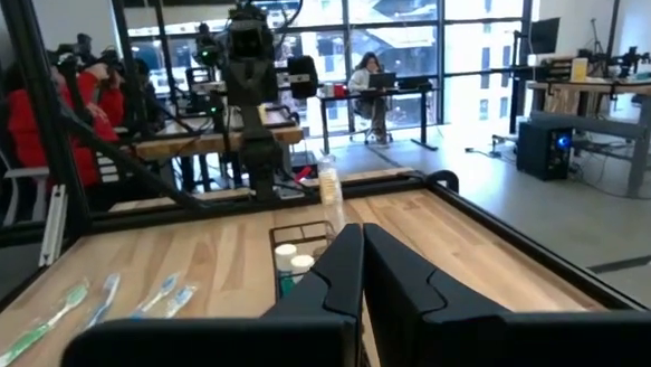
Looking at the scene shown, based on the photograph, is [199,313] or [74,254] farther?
[74,254]

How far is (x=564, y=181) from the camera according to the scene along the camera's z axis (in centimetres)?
297.9

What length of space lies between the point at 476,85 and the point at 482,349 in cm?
532.8

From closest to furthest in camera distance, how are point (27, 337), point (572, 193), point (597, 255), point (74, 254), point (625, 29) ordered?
point (27, 337) < point (74, 254) < point (597, 255) < point (572, 193) < point (625, 29)

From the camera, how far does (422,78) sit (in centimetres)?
427.6

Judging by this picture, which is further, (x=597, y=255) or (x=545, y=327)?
(x=597, y=255)

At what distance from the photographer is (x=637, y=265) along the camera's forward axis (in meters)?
1.821

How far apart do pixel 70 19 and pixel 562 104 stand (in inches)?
176.60

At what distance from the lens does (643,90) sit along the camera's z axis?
8.090 ft

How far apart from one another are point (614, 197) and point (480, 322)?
3340mm

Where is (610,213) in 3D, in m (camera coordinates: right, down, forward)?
(1.920, 0.200, 2.397)

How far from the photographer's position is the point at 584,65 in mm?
2987

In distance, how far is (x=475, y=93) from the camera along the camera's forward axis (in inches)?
190.31

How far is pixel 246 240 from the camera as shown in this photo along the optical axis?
2.112 ft

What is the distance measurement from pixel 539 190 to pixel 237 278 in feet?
9.613

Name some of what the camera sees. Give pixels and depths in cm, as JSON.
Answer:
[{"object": "desk", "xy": [364, 93], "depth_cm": 392.7}]

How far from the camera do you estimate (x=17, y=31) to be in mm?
605

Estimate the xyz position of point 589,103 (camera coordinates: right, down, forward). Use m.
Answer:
(2.326, -0.704, 3.134)
